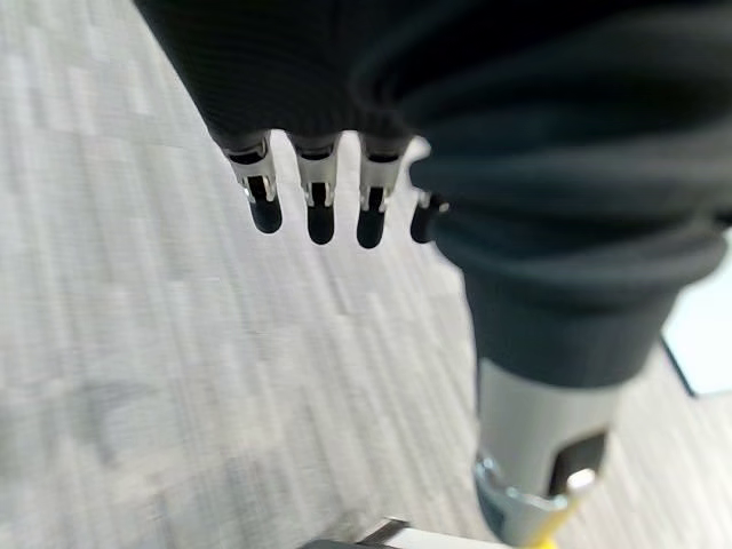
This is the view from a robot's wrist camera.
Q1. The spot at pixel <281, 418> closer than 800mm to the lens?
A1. Yes

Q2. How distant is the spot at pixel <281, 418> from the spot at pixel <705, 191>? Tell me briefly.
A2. roughly 589mm

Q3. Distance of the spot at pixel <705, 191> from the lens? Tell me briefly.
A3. About 75mm.

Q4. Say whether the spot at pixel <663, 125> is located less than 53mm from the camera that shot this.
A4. No

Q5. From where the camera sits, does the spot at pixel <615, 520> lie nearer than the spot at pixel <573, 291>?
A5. No

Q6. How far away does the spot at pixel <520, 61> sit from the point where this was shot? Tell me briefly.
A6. Somewhere near 72mm.

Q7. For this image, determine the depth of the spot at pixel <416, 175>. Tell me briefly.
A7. Looks like 102mm.

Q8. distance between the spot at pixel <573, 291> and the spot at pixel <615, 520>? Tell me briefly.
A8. Around 1214mm.

